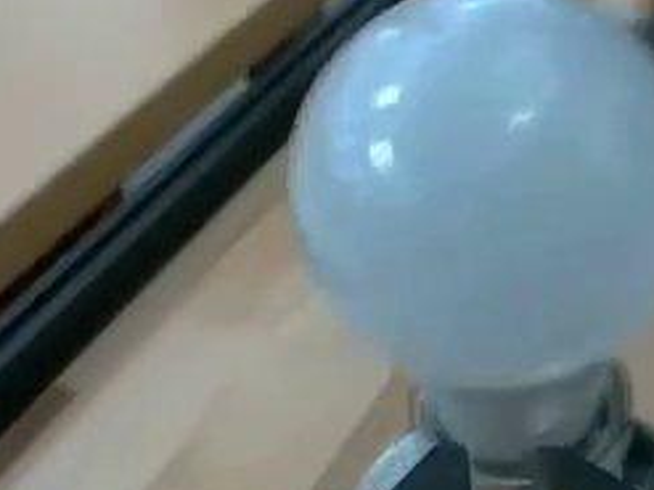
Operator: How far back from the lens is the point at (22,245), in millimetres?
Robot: Roughly 360 millimetres.
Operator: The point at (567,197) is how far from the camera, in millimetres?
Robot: About 104 millimetres.
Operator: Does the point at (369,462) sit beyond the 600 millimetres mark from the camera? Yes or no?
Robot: no
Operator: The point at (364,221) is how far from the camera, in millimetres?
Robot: Looks like 109 millimetres.
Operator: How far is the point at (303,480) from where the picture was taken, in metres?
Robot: Roughly 0.243 metres from the viewpoint.
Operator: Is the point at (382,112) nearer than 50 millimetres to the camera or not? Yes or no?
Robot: no
